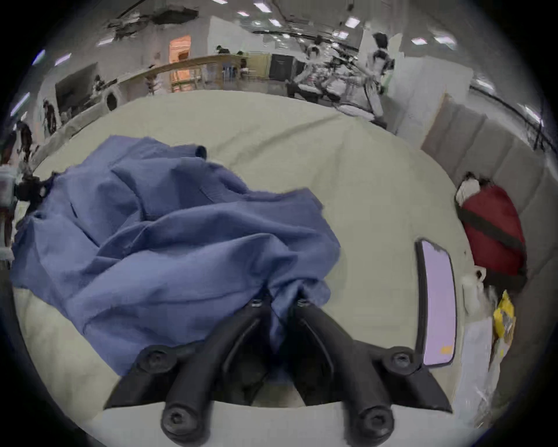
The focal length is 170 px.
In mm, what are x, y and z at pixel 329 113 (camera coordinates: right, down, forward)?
(192, -424, 523)

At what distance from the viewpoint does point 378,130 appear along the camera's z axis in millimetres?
543

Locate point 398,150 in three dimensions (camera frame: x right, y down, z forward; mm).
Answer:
(385, -236, 410)

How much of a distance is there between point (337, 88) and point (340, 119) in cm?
436.6

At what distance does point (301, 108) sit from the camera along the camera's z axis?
483mm

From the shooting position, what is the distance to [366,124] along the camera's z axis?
0.543 metres

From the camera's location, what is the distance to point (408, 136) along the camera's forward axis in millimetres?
1829

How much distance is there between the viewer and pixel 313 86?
2539mm

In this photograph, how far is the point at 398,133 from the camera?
2.044 meters

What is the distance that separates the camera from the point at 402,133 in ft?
6.439

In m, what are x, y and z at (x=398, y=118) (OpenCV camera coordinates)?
(2.079, -1.836, 1.983)

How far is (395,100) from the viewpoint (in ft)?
6.446

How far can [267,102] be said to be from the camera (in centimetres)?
48.3
